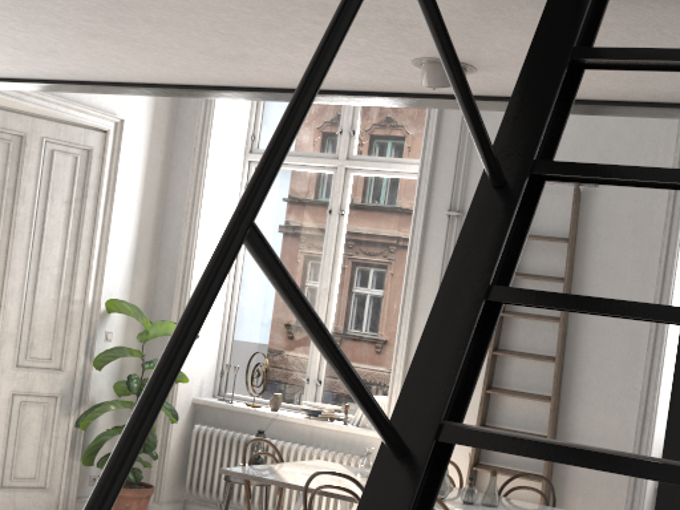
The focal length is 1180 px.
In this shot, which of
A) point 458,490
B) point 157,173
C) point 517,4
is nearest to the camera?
point 517,4

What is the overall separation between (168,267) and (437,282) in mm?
2286

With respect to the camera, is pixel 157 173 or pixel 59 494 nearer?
pixel 59 494

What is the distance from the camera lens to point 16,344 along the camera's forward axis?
8265 millimetres

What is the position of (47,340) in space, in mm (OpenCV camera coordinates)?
(-2068, 611, 8423)

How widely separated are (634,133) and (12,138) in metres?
4.16

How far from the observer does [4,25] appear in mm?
3594

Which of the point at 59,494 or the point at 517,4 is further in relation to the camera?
the point at 59,494

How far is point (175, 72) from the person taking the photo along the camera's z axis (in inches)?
155

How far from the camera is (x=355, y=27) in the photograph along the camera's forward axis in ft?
9.75

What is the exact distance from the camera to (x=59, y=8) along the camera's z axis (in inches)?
128

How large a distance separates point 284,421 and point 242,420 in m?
0.38

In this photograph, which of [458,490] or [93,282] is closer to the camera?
[458,490]

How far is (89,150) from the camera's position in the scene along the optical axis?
856cm

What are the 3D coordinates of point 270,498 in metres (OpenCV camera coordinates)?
(-0.51, 1.79, 8.57)

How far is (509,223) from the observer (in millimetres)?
1855

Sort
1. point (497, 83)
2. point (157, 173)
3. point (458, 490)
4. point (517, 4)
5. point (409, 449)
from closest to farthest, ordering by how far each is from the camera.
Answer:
point (409, 449), point (517, 4), point (497, 83), point (458, 490), point (157, 173)

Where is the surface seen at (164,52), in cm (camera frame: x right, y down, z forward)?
(-53, -61, 364)

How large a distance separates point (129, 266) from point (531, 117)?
7.23m

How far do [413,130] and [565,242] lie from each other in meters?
1.79

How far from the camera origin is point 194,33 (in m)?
3.32

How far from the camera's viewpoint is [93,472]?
8.77 meters

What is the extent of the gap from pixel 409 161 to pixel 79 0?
5.75 meters
